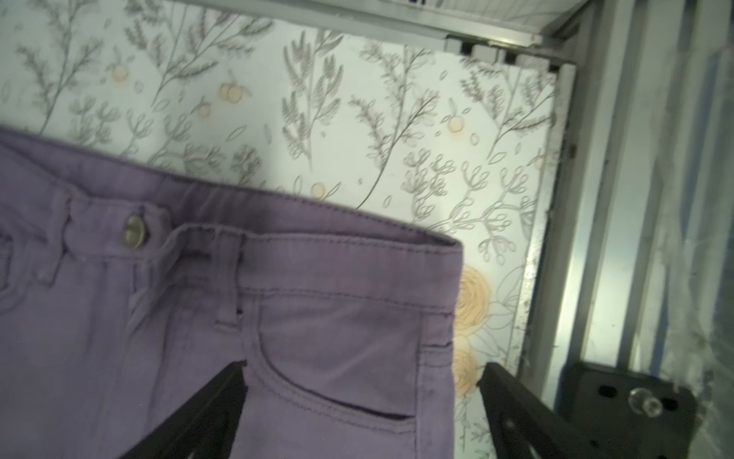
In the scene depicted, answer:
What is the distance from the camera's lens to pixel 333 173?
15.3 centimetres

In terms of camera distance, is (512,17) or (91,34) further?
(512,17)

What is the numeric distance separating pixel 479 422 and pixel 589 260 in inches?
4.45

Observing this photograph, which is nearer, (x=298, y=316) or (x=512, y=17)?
(x=298, y=316)

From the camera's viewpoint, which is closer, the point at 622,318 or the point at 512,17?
the point at 622,318

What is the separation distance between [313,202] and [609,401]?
0.200m

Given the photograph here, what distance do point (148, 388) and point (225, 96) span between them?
0.543 feet

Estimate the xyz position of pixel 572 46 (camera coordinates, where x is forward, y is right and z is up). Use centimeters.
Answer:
(18.3, 14.9, 12.2)

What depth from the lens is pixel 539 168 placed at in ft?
0.500

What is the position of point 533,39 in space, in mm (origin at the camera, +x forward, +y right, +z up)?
(201, 133, 139)

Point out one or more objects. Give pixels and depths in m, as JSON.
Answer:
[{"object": "metal button", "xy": [133, 231], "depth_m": 0.145}]

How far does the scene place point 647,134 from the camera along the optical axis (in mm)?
153

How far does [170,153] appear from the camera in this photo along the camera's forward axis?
0.501 ft

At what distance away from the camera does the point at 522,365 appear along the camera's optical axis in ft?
0.558

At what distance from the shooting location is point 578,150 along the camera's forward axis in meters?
0.161

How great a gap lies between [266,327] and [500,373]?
0.119m

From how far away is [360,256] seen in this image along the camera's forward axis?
0.143 metres

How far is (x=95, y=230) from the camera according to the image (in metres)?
0.146
